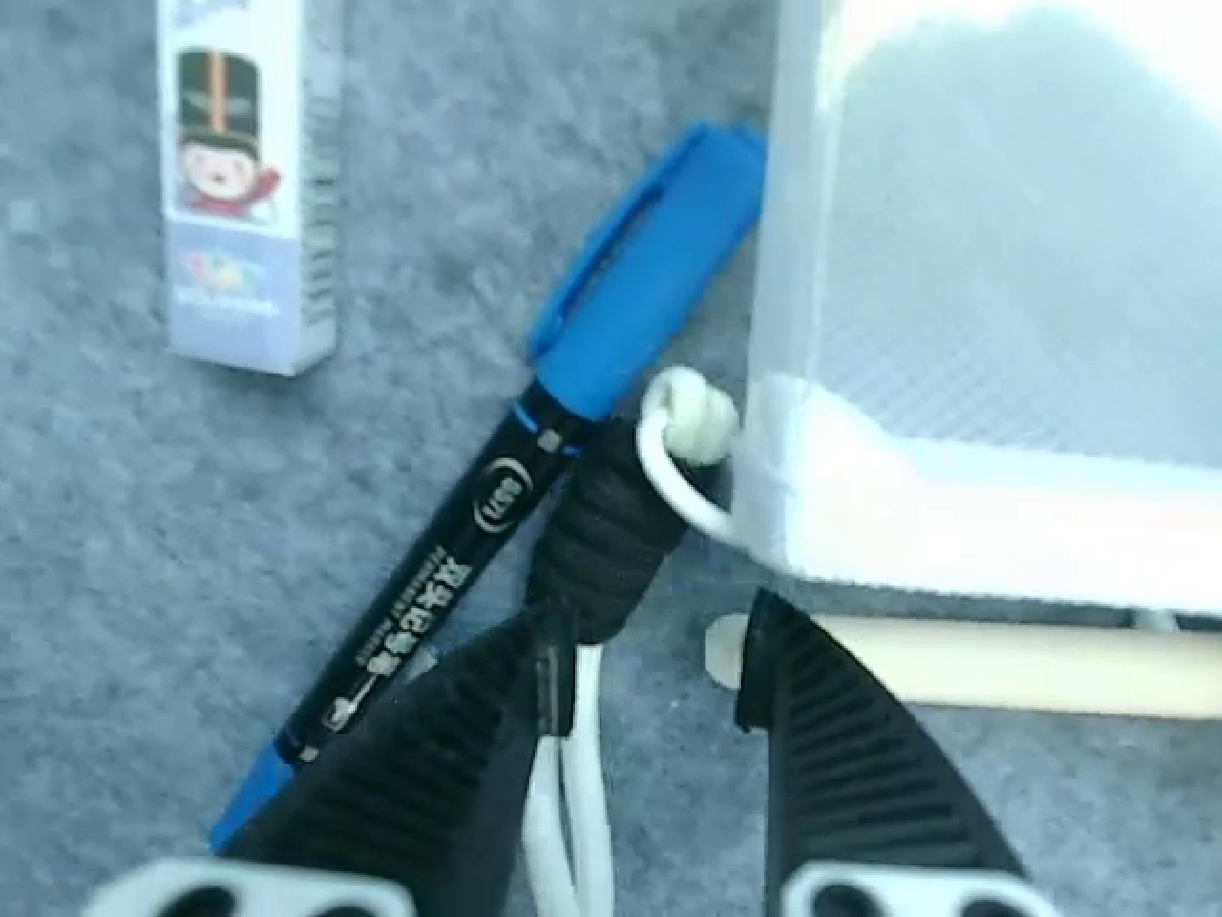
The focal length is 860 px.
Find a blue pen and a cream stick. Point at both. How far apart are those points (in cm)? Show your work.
Blue pen: at (575, 440), depth ≈ 11.5 cm
Cream stick: at (955, 660), depth ≈ 12.5 cm
Offset across the image ≈ 6.3 cm
Depth offset = 12.5 - 11.5 = 1.0 cm
Total distance = sqrt(offset across the image^2 + depth offset^2) = sqrt(6.3^2 + 1.0^2) = 6.4 cm
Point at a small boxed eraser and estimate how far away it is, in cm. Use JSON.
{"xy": [239, 182], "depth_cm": 10.2}
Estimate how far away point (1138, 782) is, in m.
0.137
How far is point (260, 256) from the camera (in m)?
0.105
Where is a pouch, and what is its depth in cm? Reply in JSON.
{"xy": [993, 287], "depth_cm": 11.3}
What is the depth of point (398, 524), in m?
0.130
